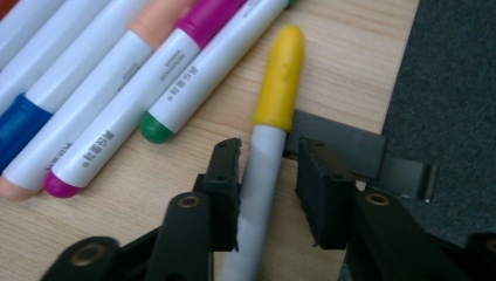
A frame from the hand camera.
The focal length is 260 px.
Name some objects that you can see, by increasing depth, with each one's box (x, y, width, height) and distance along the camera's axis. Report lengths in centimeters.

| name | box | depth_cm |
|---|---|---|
| yellow capped marker | [221, 26, 83, 255] | 10.9 |
| magenta capped white marker | [44, 0, 202, 198] | 11.1 |
| black metal bracket | [284, 110, 155, 93] | 11.3 |

